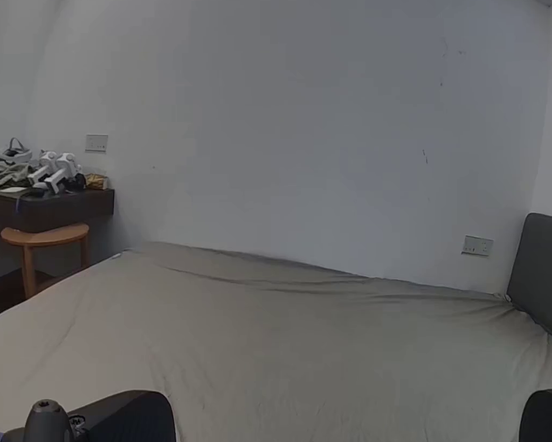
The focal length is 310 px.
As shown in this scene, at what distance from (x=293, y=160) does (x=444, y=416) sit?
1.208 metres

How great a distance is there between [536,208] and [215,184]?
1.676 m

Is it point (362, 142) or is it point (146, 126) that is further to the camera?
point (146, 126)

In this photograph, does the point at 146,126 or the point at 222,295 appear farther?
the point at 146,126

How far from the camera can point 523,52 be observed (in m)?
1.136

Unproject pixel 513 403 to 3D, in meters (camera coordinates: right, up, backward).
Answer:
(0.574, -0.465, -0.510)

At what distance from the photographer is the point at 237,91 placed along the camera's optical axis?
1.435 meters

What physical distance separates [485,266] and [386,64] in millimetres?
1176

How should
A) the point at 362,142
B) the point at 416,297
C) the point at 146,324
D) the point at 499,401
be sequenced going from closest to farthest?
the point at 499,401
the point at 146,324
the point at 416,297
the point at 362,142

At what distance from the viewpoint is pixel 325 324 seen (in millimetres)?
939

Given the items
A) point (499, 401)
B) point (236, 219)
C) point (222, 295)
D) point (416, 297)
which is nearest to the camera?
point (499, 401)

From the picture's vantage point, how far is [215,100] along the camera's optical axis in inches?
57.42

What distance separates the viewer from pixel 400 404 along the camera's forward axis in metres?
0.563

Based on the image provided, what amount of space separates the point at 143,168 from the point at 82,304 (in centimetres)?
89.8

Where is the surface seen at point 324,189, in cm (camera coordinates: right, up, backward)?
(22.7, 15.2, -143.3)

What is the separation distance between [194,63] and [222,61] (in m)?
0.153

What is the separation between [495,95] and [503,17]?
1.705 feet

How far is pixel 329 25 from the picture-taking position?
1318mm

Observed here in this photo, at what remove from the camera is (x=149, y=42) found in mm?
1472

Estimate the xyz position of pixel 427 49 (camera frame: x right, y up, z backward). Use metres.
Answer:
(0.702, 0.880, -1.251)

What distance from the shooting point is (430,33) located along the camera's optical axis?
1.235 m

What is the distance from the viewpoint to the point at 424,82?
4.199 feet
